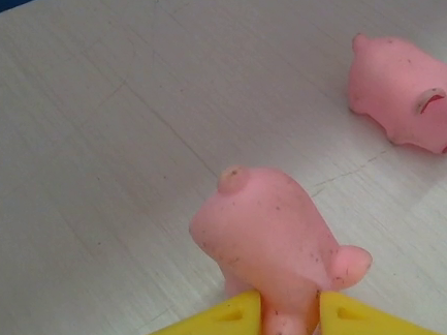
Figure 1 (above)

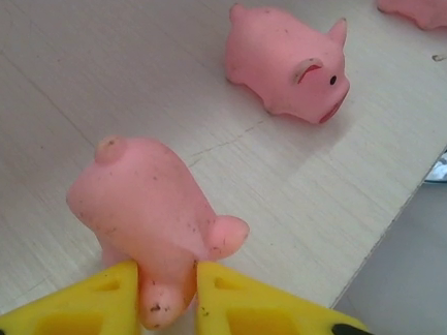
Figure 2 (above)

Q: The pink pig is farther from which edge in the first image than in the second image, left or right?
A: left
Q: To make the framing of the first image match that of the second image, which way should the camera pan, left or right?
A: right
